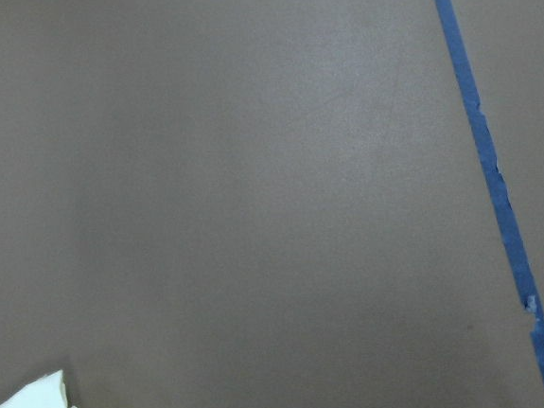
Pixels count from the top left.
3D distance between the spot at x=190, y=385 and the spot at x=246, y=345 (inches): 1.5
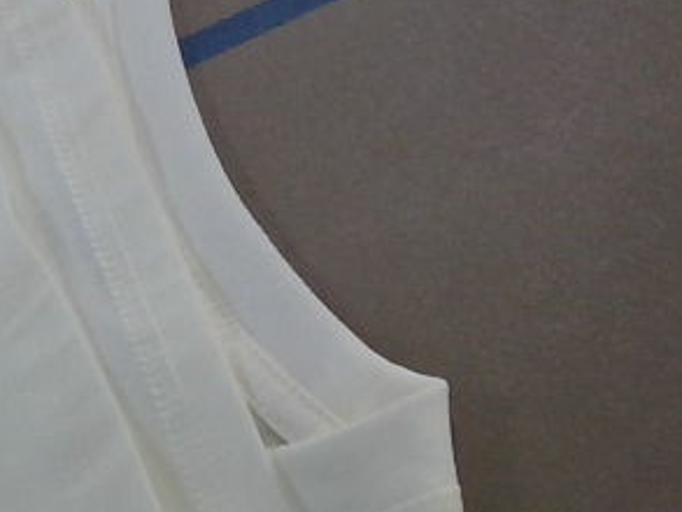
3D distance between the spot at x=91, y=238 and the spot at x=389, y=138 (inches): 3.0
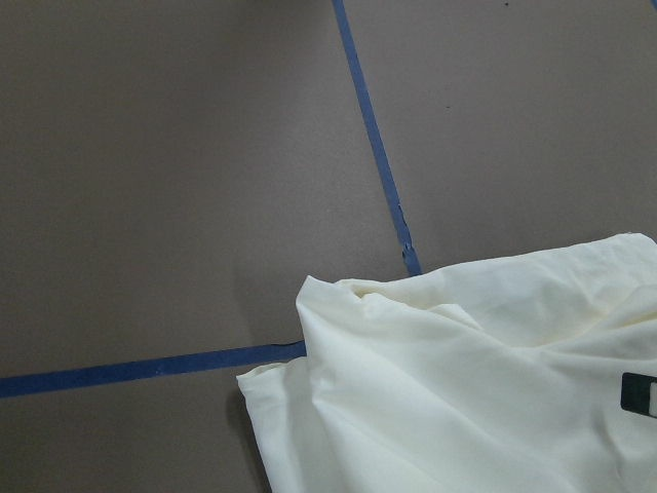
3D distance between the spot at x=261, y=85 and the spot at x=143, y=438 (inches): 10.1
